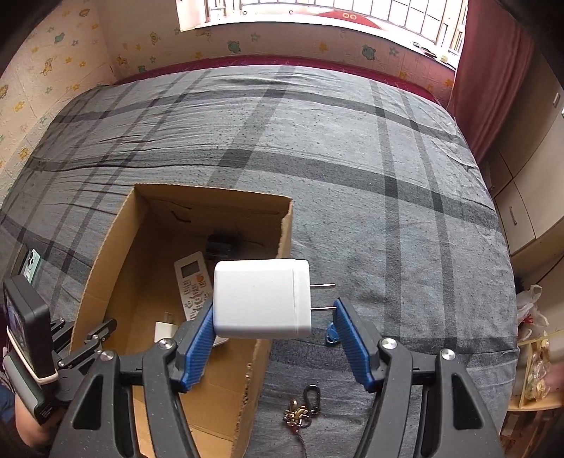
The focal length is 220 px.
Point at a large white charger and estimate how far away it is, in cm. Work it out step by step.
Position in the image: (261, 298)
Edge pixels: (213, 300), (310, 297)
Span in pixels = √((310 − 213)² + (300 − 297)²) = 97 px
True span ≈ 4.9 cm
Depth = focal length × true span / span in pixels = 220 × 4.9 / 97 = 11.1 cm
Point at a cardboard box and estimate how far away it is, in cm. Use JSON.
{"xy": [163, 223], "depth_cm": 31.2}
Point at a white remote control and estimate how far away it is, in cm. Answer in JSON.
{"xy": [194, 285], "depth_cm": 27.3}
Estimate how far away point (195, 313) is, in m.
0.251
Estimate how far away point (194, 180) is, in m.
0.380
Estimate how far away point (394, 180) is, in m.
0.378
